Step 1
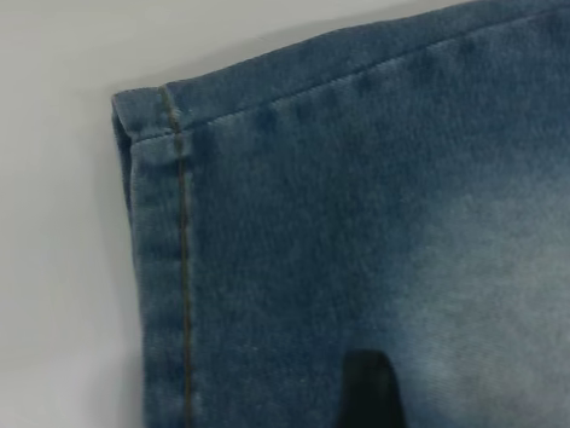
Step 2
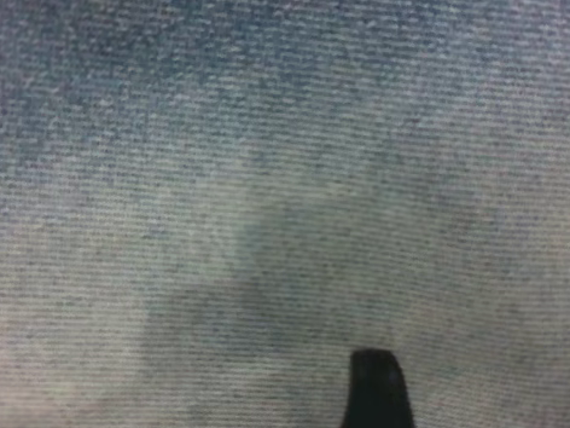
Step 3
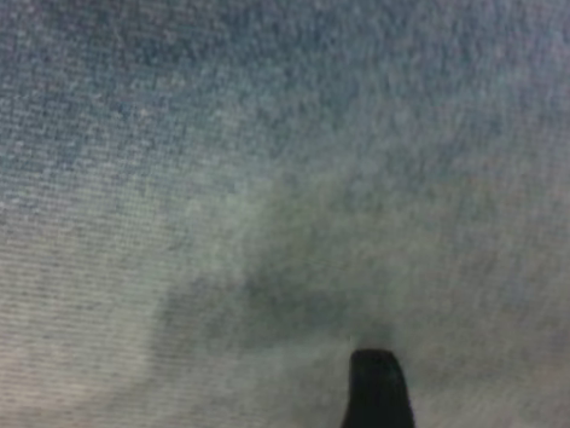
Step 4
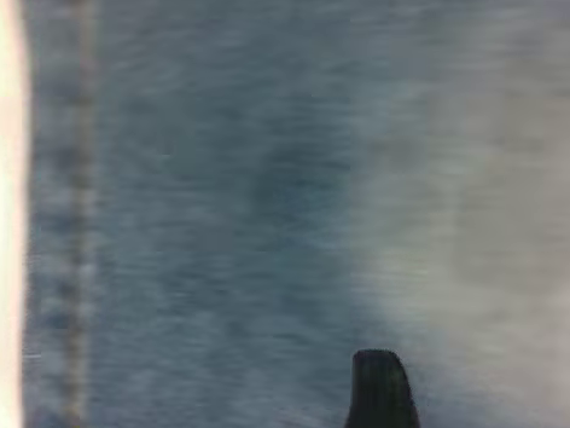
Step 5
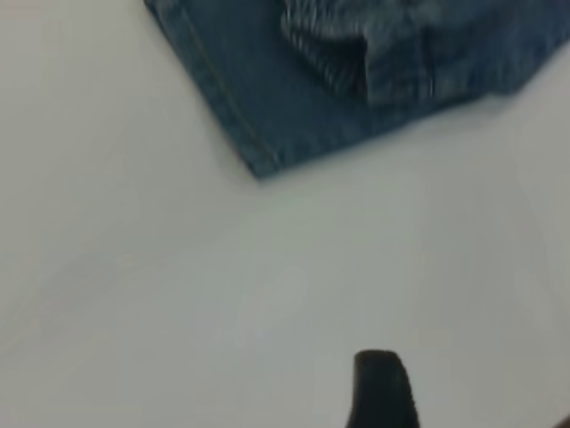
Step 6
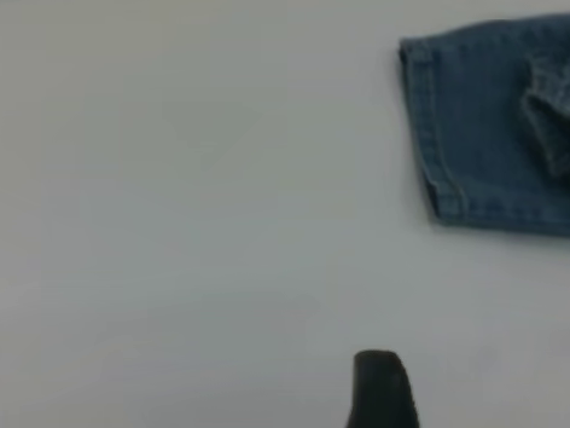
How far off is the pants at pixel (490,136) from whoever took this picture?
22.2 inches
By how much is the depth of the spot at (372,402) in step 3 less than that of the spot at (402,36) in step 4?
2.1 inches
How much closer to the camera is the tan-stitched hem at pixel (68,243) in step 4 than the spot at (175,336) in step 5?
12.6 inches
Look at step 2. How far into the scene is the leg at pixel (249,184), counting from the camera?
4.7 inches
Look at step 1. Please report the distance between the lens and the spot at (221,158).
9.6 inches
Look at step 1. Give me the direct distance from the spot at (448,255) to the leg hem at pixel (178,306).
3.4 inches
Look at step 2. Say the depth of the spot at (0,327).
4.7 inches
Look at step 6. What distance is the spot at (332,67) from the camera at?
24.4 inches
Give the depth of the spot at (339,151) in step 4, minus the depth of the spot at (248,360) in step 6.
-11.6 inches
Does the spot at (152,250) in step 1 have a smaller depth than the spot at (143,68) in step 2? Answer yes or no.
No
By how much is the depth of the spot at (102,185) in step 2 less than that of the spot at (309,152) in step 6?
17.5 inches
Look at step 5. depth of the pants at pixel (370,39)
20.3 inches
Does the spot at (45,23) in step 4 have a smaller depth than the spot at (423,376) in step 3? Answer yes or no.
No
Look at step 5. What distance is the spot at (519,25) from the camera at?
20.8 inches
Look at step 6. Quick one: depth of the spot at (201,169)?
21.7 inches
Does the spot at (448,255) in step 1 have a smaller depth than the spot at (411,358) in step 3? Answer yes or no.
No
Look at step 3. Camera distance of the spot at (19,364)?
4.7 inches
